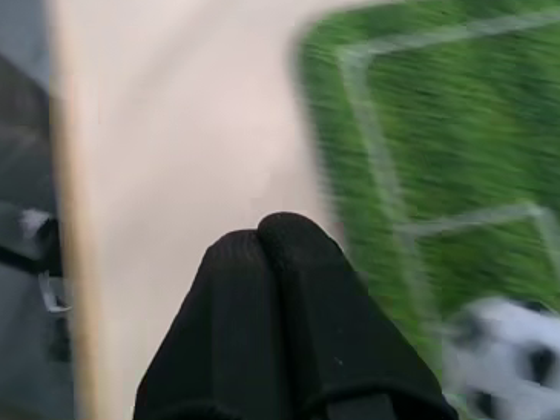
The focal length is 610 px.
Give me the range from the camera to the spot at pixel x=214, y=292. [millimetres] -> 72 mm
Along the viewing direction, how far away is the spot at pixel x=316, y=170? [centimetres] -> 13.5 cm
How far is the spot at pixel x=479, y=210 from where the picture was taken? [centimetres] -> 12.9 cm
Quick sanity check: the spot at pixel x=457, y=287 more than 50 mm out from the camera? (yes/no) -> yes
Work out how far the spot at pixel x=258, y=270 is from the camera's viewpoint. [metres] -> 0.076 m
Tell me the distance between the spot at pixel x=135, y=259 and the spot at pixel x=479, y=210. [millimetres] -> 73 mm
